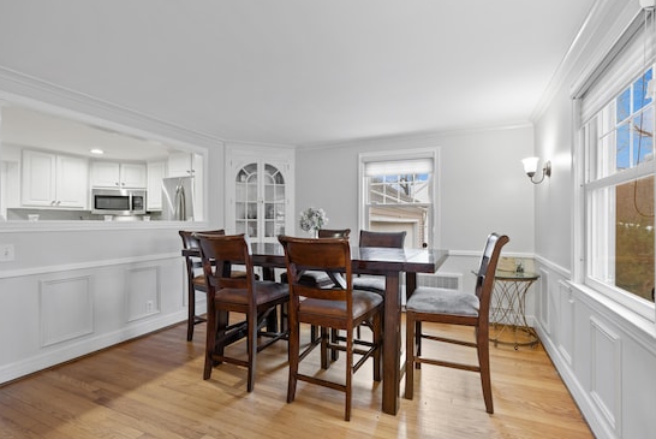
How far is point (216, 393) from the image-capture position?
7.46 feet

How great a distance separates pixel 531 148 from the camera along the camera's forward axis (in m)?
3.55

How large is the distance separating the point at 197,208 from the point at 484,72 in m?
3.58

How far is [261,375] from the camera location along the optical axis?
98.8 inches

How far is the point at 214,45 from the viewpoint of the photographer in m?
2.14

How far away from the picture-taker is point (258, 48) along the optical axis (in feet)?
7.12

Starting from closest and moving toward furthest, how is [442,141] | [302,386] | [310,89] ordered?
1. [302,386]
2. [310,89]
3. [442,141]

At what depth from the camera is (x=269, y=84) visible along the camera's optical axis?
276cm

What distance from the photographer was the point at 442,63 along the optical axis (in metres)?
2.27

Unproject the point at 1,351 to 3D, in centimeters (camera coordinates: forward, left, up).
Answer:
(253, 239, -98)

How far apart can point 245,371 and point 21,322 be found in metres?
1.75

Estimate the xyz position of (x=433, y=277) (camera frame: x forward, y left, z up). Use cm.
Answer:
(404, -137, -75)

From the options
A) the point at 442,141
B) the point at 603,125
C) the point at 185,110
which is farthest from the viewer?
the point at 442,141

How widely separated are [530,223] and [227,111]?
3.57m

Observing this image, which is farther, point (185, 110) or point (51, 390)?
point (185, 110)

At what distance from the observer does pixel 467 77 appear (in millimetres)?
2492

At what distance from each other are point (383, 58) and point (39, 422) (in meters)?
3.16

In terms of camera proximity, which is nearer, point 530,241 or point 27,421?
point 27,421

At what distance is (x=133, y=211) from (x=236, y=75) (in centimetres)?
385

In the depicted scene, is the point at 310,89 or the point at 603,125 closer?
the point at 603,125

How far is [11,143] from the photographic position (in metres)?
4.50

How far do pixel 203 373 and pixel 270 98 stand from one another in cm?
242

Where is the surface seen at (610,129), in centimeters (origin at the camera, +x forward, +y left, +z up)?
(177, -166, 53)
